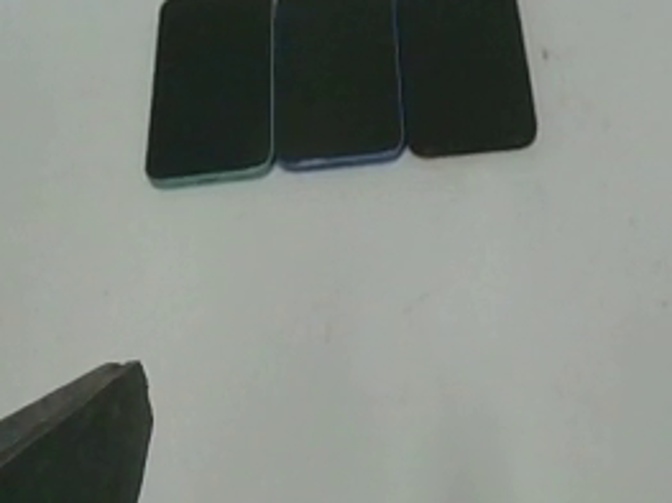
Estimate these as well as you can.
The camera is separated from the surface at (88, 307) by 51.5 cm.
The camera is separated from the surface at (509, 328) by 47.0 cm.
The camera is separated from the surface at (333, 208) by 52.5 cm.
